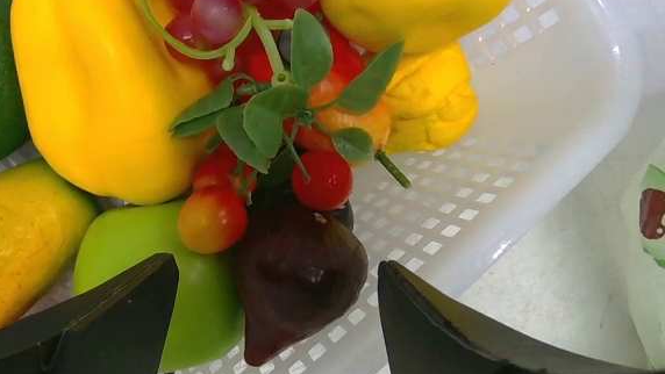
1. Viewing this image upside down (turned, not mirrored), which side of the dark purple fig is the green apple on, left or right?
Right.
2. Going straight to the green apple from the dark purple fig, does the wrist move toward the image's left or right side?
Left.
